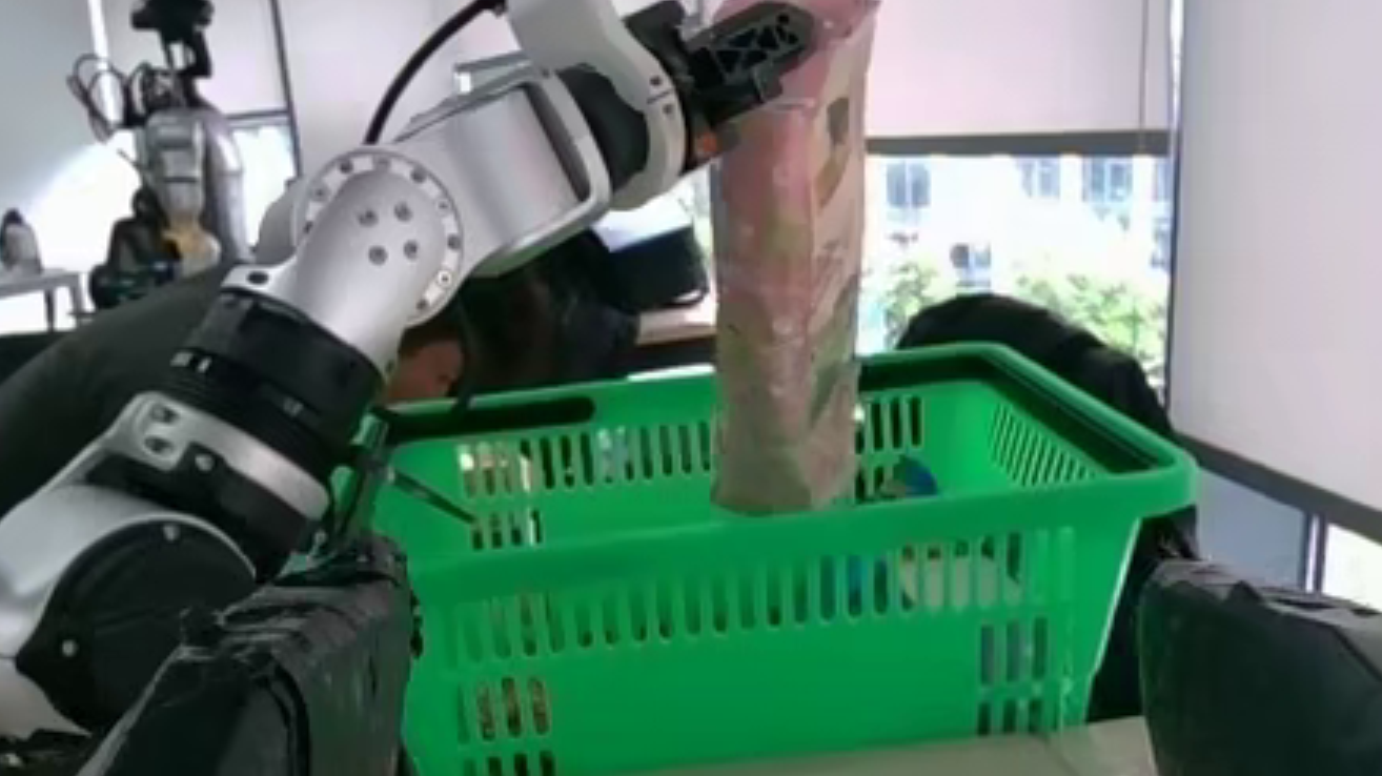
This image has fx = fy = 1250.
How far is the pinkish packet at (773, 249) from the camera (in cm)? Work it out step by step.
True size ≈ 6.0 cm
Opposite edges: (716, 248), (858, 252)
Size in the image = √((858 - 716)² + (252 - 248)²) = 142 px
Distance = focal length × true size / size in the image = 1250 × 6.0 / 142 = 52.8 cm
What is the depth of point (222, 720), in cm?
6.8
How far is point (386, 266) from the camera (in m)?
0.389
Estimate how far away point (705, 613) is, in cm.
59.0
